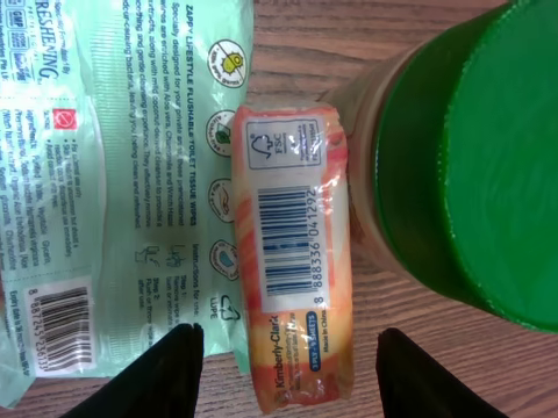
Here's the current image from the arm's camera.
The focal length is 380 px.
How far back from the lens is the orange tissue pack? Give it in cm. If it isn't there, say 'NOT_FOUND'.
8.6 cm
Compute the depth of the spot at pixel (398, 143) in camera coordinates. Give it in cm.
7.1 cm
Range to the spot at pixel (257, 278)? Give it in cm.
8.8 cm
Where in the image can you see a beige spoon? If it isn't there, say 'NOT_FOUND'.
NOT_FOUND
